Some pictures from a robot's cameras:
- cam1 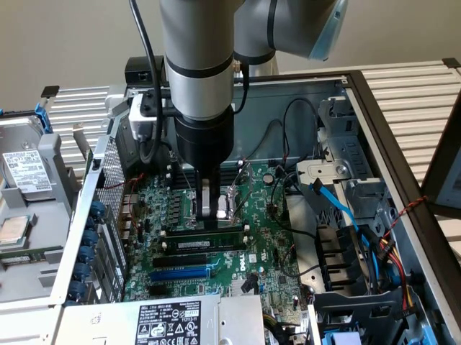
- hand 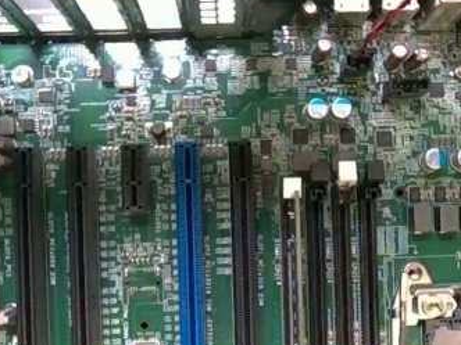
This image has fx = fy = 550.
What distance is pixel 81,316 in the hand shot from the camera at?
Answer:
20.5 centimetres
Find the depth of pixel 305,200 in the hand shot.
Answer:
21.2 centimetres
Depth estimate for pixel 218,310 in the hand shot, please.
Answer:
21.2 centimetres
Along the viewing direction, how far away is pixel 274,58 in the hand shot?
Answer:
22.4 centimetres
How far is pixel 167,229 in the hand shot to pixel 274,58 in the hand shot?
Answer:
8.0 centimetres
